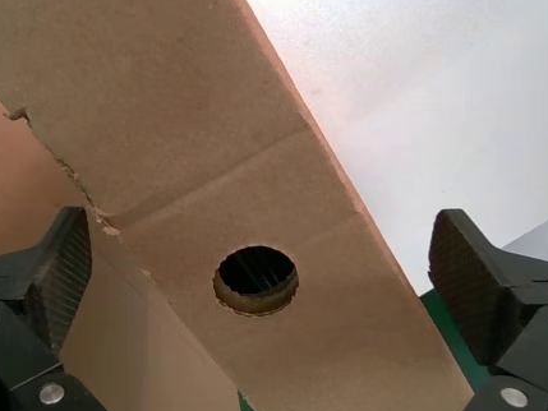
From where the camera stands, is the surface at <424, 377> or the surface at <509, 36> closer? Reply in plain English. It's the surface at <424, 377>.
closest to cam between the surface at <257, 198> and the surface at <437, 15>? Reply in plain English. The surface at <257, 198>, it seems.
Is the surface at <415, 28> or is the surface at <346, 207> the farther one from the camera? Reply in plain English. That's the surface at <415, 28>.
